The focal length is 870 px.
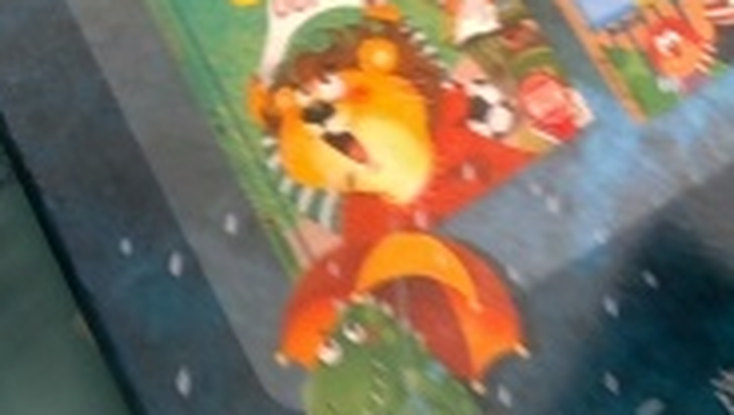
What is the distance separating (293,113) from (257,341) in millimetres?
19

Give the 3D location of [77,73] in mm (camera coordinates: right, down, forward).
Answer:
(-24, -11, 68)

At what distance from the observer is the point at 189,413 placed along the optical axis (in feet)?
0.213

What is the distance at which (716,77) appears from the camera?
0.090 m

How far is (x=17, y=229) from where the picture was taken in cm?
7.7

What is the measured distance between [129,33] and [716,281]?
2.16 inches

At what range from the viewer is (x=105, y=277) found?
6.5 centimetres

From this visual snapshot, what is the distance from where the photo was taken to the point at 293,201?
72 mm

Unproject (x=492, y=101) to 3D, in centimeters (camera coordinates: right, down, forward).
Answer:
(1.1, -1.0, 8.1)

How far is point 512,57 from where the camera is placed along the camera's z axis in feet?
0.273

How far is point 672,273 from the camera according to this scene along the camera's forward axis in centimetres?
8.3

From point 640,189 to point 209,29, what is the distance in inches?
1.68

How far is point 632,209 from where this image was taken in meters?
0.083

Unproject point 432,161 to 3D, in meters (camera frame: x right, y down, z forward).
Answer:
(0.006, -0.004, 0.078)

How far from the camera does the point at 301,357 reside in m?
0.069

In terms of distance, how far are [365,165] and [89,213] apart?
24 millimetres

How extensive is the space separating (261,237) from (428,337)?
0.016 meters
